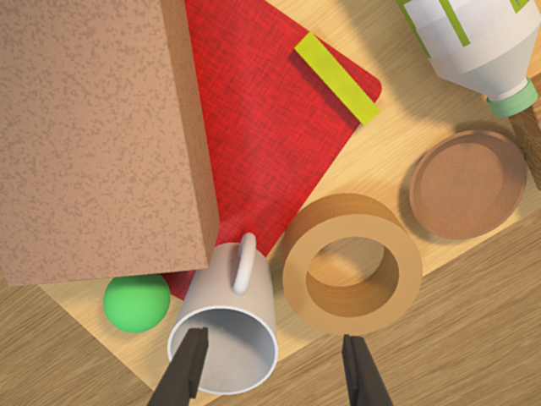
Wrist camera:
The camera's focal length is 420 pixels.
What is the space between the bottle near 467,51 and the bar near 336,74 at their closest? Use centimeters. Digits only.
4.7

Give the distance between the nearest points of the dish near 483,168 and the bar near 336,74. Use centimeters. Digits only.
5.2

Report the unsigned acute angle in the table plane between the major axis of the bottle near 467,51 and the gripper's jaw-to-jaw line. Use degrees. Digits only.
52

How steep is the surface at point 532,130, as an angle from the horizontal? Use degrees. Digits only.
90

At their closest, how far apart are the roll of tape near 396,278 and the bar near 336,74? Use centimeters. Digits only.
6.1

